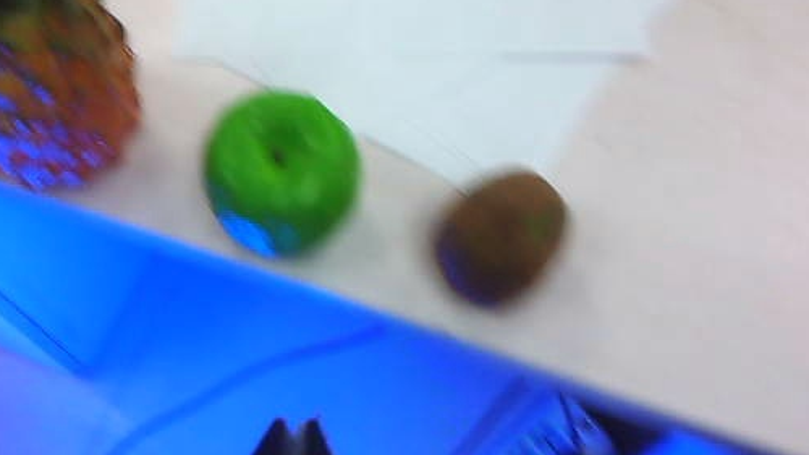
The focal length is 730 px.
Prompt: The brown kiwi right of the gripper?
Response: Yes.

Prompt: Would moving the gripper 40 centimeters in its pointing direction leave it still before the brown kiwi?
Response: No.

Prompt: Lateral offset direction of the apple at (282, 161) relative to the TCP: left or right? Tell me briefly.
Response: Left, that's it.

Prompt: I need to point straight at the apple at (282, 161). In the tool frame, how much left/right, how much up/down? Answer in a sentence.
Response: It's 3.4 centimeters left and 11.0 centimeters down.

